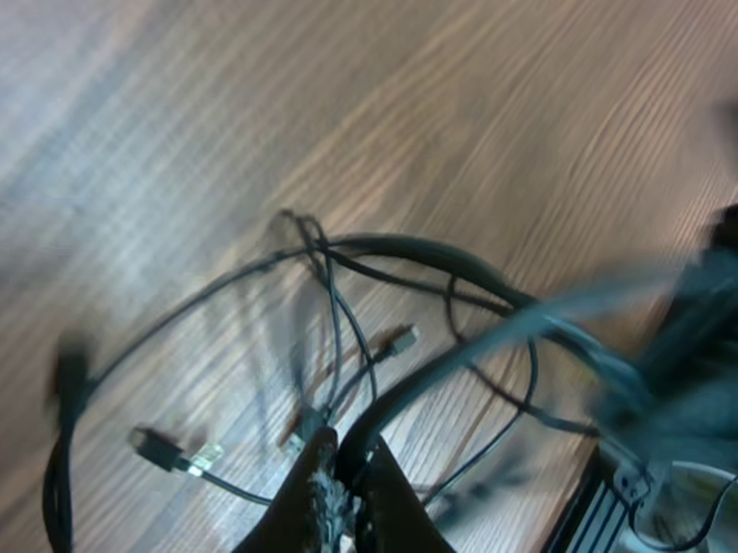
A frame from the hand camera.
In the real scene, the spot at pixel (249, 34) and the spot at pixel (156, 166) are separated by 9.4cm, point to point.
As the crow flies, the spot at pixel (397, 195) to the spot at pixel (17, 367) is 23.5cm.
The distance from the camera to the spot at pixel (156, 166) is 25.7cm.
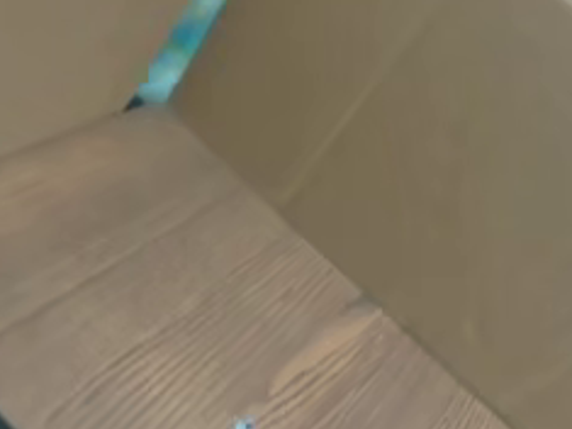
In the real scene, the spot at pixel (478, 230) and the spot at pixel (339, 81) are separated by 23.7cm, point to point.
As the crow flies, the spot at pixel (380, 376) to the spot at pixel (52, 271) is 40.5cm.
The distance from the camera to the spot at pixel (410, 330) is 102.5cm.
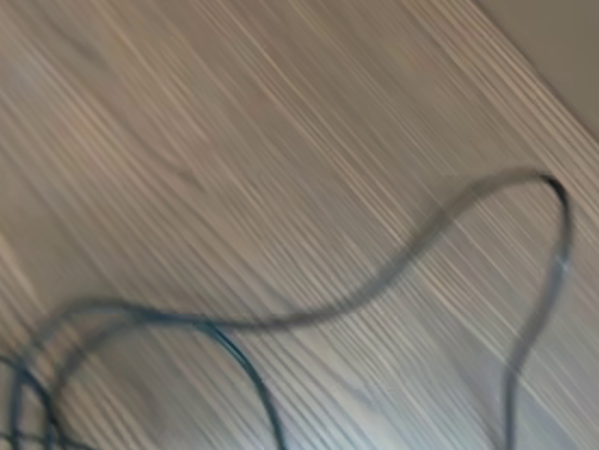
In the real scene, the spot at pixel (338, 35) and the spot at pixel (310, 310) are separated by 20.3cm, point to point.
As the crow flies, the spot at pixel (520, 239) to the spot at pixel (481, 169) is 5.6cm.
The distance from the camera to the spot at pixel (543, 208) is 51.2cm.
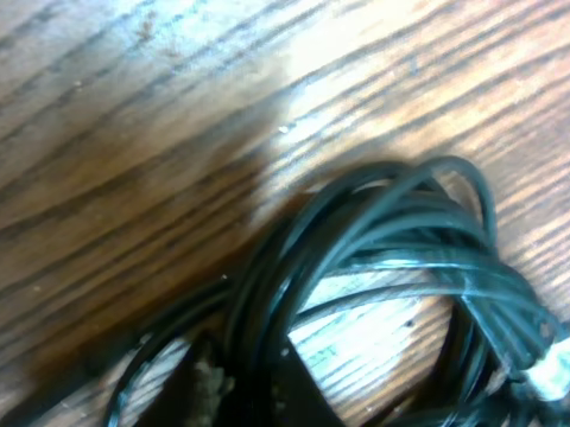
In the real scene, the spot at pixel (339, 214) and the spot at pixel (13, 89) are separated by 7.8cm, point to point.
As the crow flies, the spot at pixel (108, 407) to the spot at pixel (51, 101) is 7.8cm.
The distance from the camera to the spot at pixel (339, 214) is 9.9cm.
